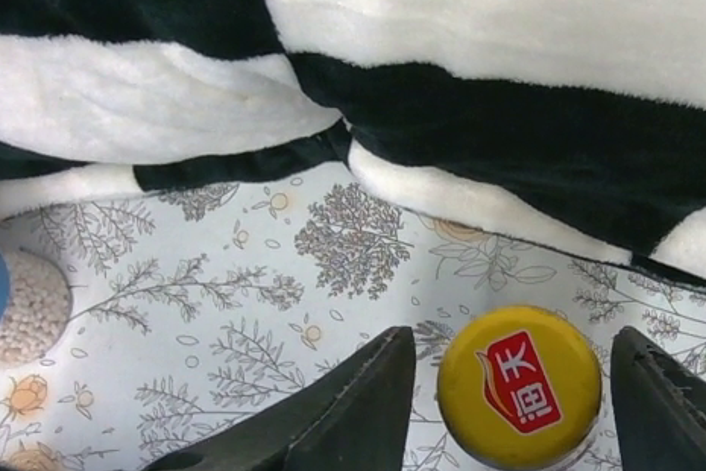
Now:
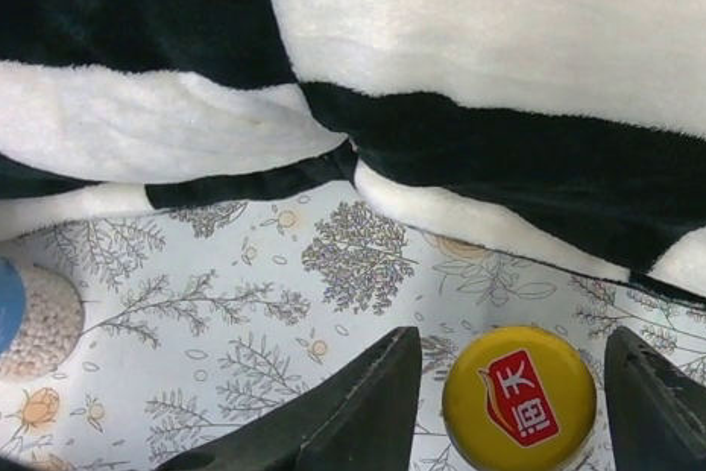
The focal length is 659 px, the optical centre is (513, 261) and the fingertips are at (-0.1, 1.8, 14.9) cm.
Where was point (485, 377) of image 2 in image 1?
[483, 359]
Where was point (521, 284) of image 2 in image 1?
[520, 268]
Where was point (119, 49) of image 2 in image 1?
[97, 17]
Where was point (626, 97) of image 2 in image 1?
[629, 67]
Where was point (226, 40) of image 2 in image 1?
[209, 7]
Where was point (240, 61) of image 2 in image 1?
[224, 30]
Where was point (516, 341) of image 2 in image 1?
[516, 321]
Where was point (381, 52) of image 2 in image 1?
[372, 19]
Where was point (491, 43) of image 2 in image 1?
[487, 7]
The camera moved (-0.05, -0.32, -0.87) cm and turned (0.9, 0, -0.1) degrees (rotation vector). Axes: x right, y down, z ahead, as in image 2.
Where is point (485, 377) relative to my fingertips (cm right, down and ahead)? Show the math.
Same point in image 1: (483, 359)
Lens distortion: small
With the camera's turn undone = (483, 359) rotated by (-0.9, 0, 0.1) degrees = (483, 370)
Disparity in y = 370 - 377 = -7 px, too small to triangulate
Depth ≈ 13.8 cm
Right of the camera = (x - centre x) · depth / focal length = (485 - 513) · 13.8 / 659 = -0.6 cm
Down from the camera = (y - centre y) · depth / focal length = (377 - 261) · 13.8 / 659 = 2.4 cm
From the fingertips = (right, down, depth) - fingertips = (-0.6, 2.4, 13.8) - (-0.1, 1.8, 14.9) = (-0.5, 0.6, -1.1) cm
Between the fingers? yes
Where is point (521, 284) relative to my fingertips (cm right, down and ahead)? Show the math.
Same point in image 1: (520, 268)
Lens distortion: small
With the camera's turn undone = (520, 268) rotated by (-0.9, 0, 0.1) degrees = (520, 278)
Disparity in y = 278 - 284 = -6 px, too small to triangulate
Depth ≈ 33.7 cm
Right of the camera = (x - centre x) · depth / focal length = (521 - 513) · 33.7 / 659 = 0.4 cm
Down from the camera = (y - centre y) · depth / focal length = (284 - 261) · 33.7 / 659 = 1.2 cm
From the fingertips = (right, down, depth) - fingertips = (0.4, 1.2, 33.7) - (-0.1, 1.8, 14.9) = (0.5, -0.6, 18.8) cm
Between the fingers? no
